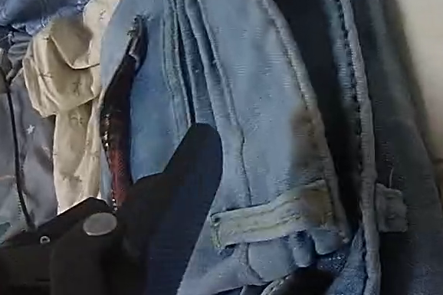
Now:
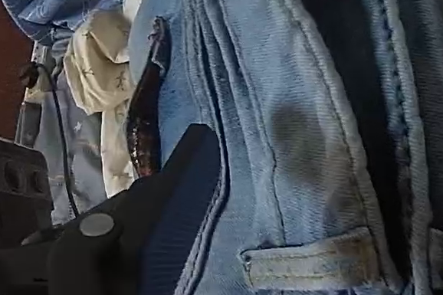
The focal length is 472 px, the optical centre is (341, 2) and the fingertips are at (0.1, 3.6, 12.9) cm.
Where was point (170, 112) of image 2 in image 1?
[142, 99]
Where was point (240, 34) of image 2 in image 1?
[217, 31]
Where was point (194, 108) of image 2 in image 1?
[167, 96]
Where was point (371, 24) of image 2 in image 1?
[330, 26]
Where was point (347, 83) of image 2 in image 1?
[310, 70]
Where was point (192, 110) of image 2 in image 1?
[165, 98]
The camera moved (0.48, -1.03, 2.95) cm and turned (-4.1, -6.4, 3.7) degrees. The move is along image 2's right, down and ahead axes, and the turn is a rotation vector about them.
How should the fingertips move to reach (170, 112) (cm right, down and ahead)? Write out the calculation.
Match in image 1: (142, 99)
Lens distortion: large, but it has little effect on this depth
With the camera's turn undone = (142, 99) rotated by (4.1, 6.4, -3.7) degrees = (209, 72)
Parallax in y = 72 - 112 = -40 px
Pixels from centre = 72 - 2 = 70 px
Depth = (focal length * move down - pixels from centre * move ahead) / parallax = (472 * (-1.03) - 70 * 2.95) / (-40) = (-486.16 - 206.5) / (-40) = -692.66 / (-40) = 17.3 cm
Right of the camera ~ -6.7 cm
Down from the camera ~ 4.3 cm
Offset = (right, down, depth) - fingertips = (-6.7, 4.3, 17.3) - (0.1, 3.6, 12.9) = (-6.8, 0.7, 4.4) cm
Between the fingers? no
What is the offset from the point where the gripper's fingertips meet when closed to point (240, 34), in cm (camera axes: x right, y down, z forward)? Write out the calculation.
Match in image 1: (217, 31)
Lens distortion: small
With the camera's turn undone = (217, 31) rotated by (4.1, 6.4, -3.7) degrees = (273, 3)
Parallax in x = 273 - 240 = 33 px
Pixels from centre = 273 - 341 = -68 px
Depth = (focal length * move right - pixels from centre * move ahead) / parallax = (472 * 0.48 - (-68) * 2.95) / 33 = (226.56 - (-200.6)) / 33 = 427.16 / 33 = 12.9 cm
Right of the camera = (x - centre x) * depth / focal length = (240 - 341) * 12.9 / 472 = -2.8 cm
Down from the camera = (y - centre y) * depth / focal length = (34 - 2) * 12.9 / 472 = 0.9 cm
Offset = (right, down, depth) - fingertips = (-2.8, 0.9, 12.9) - (0.1, 3.6, 12.9) = (-2.9, -2.7, 0.0) cm
Between the fingers? no
